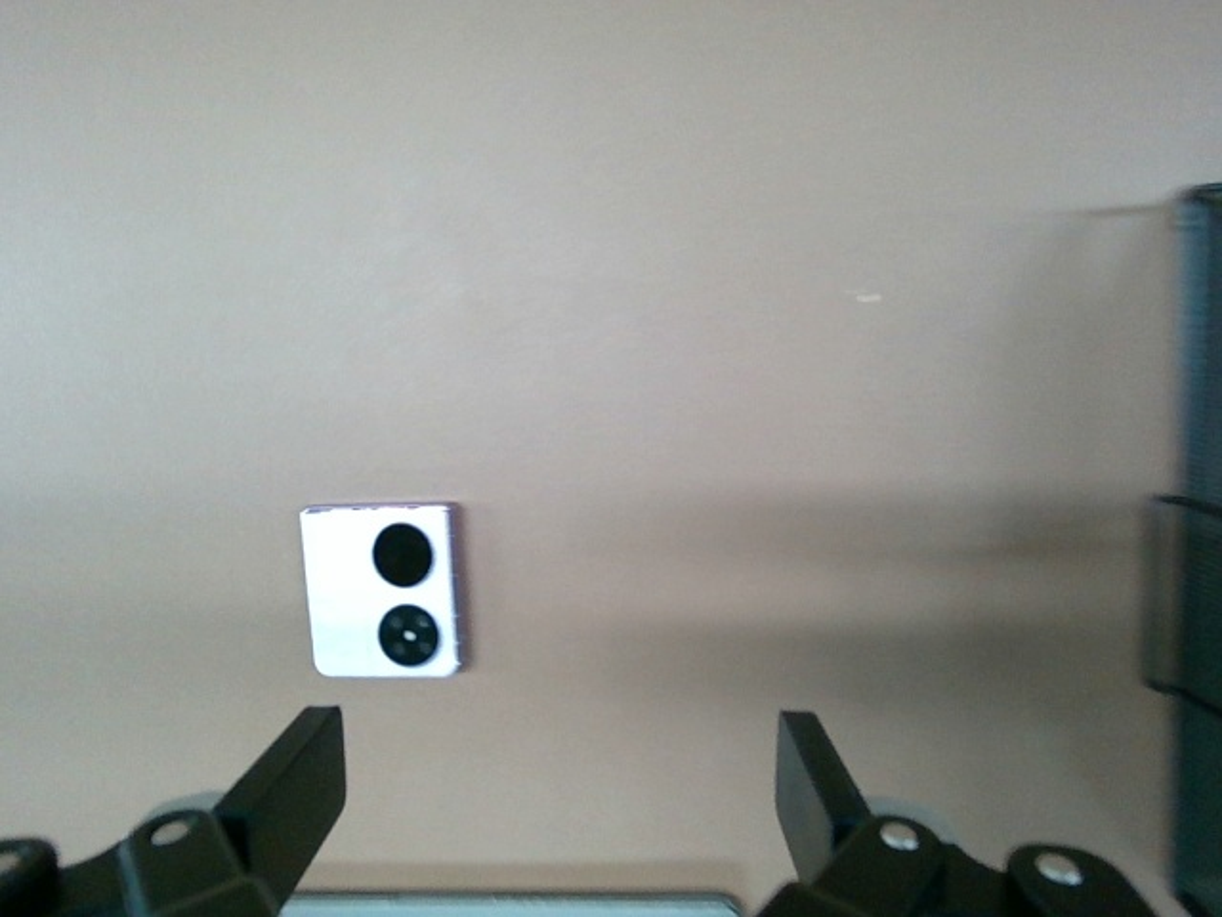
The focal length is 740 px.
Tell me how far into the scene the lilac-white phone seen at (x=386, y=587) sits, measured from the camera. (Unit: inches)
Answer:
~14 inches
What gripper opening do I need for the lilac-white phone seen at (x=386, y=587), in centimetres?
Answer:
~8 centimetres
